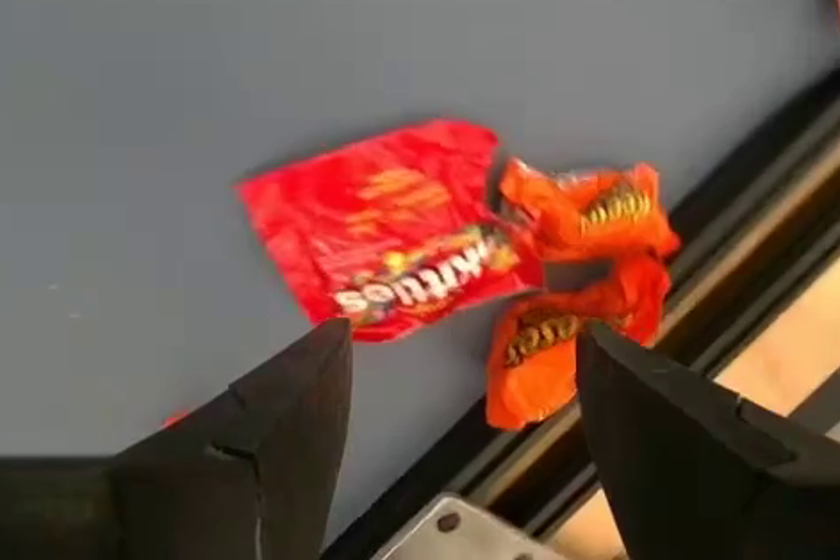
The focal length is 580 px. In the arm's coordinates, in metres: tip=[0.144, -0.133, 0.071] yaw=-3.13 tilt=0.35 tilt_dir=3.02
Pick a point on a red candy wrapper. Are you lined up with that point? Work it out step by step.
Red candy wrapper: at (395, 250)
Going straight down, the gripper lands at: (372, 218)
Error right in the picture ≈ 0.006 m
Error up in the picture ≈ -0.010 m
Picture right, in the arm's axes = (cos(yaw), sin(yaw)) = (cos(-3.13), sin(-3.13)) = (-1.000, -0.012)
Picture up, in the arm's axes = (-sin(yaw), cos(yaw)) = (0.012, -1.000)
Move = error right × picture right + error up × picture up = 0.006 × (-1.000, -0.012) + (-0.010) × (0.012, -1.000) = (-0.006, 0.010) m
New position = tip + move = (0.144, -0.133) + (-0.006, 0.010) = (0.138, -0.123) m
Distance to move = √((-0.006)² + 0.010²) = 0.012 m
Lined up (within 0.02 m)? 0.012 < 0.02, so yes
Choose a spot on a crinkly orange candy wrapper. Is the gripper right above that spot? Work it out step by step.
Crinkly orange candy wrapper: at (541, 325)
Going straight down, the gripper lands at: (372, 218)
Error right in the picture ≈ 0.057 m
Error up in the picture ≈ -0.044 m
Picture right, in the arm's axes = (cos(yaw), sin(yaw)) = (cos(-3.13), sin(-3.13)) = (-1.000, -0.012)
Picture up, in the arm's axes = (-sin(yaw), cos(yaw)) = (0.012, -1.000)
Move = error right × picture right + error up × picture up = 0.057 × (-1.000, -0.012) + (-0.044) × (0.012, -1.000) = (-0.058, 0.043) m
New position = tip + move = (0.144, -0.133) + (-0.058, 0.043) = (0.086, -0.090) m
Distance to move = √((-0.058)² + 0.043²) = 0.072 m
Lined up (within 0.02 m)? 0.072 ≥ 0.02, so no
